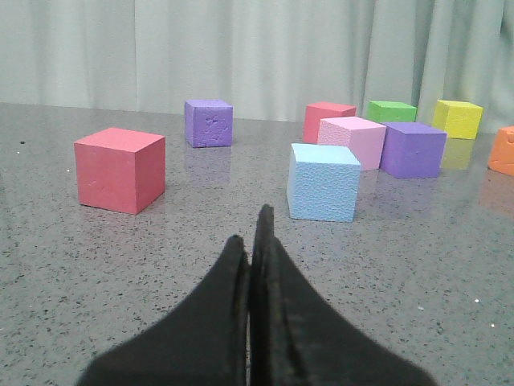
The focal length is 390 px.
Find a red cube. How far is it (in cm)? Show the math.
Position in the image: (120, 169)
Opposite edges: (76, 171), (165, 171)
Span in pixels = 165 − 76 = 89 px
Real span ≈ 8.2 cm
Depth = focal length × real span ÷ span in pixels = 390 × 8.2 ÷ 89 = 35.9 cm
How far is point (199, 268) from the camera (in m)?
0.289
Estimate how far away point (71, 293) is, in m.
0.255
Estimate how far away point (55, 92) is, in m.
0.766
